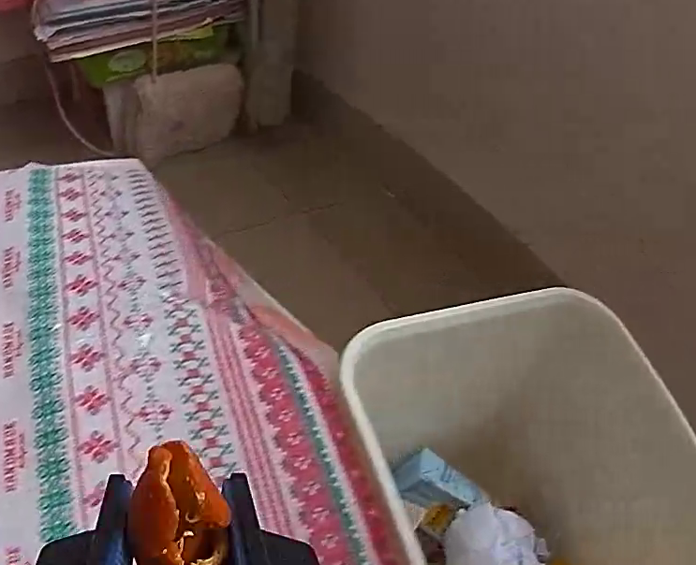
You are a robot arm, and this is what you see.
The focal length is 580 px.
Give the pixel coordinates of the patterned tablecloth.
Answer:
column 40, row 334
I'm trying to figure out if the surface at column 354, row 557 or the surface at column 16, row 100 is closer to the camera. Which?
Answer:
The surface at column 354, row 557.
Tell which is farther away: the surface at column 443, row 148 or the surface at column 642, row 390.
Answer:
The surface at column 443, row 148.
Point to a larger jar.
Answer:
Can't see any larger jar.
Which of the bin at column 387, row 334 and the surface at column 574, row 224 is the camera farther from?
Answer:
The surface at column 574, row 224.
